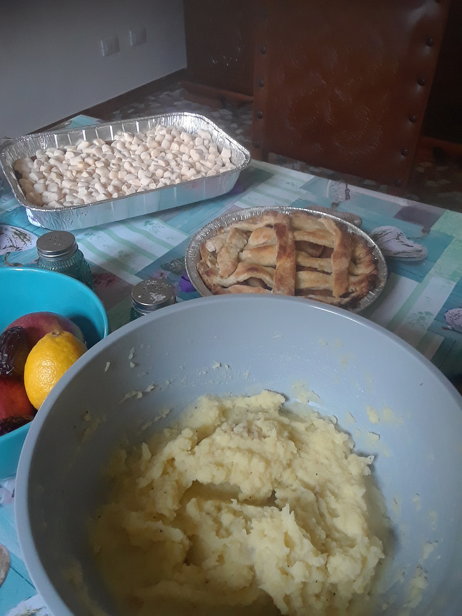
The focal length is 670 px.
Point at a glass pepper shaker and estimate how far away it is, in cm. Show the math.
Position in the image: (63, 256)
Edge pixels: (41, 236), (92, 281)
Apparent size = sqrt((92 - 41)^2 + (281 - 236)^2) = 68 px
Actual size: about 7.2 cm
Depth = focal length * actual size / apparent size = 670 * 7.2 / 68 = 70.9 cm
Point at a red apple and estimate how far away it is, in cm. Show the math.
Position in the image: (46, 325)
Edge pixels: (9, 323), (79, 328)
Apparent size = sqrt((79 - 9)^2 + (328 - 323)^2) = 70 px
Actual size: about 6.6 cm
Depth = focal length * actual size / apparent size = 670 * 6.6 / 70 = 63.2 cm
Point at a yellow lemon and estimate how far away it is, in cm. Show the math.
Position in the image: (50, 363)
Edge pixels: (27, 396), (70, 333)
Apparent size = sqrt((70 - 27)^2 + (396 - 333)^2) = 76 px
Actual size: about 6.6 cm
Depth = focal length * actual size / apparent size = 670 * 6.6 / 76 = 58.2 cm
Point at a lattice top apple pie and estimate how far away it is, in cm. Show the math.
Position in the image: (289, 258)
Edge pixels: (200, 252), (376, 264)
Apparent size = sqrt((376 - 200)^2 + (264 - 252)^2) = 176 px
Actual size: about 20.7 cm
Depth = focal length * actual size / apparent size = 670 * 20.7 / 176 = 78.8 cm
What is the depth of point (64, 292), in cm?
68.8
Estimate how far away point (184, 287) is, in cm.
77.7
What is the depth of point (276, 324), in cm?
61.7
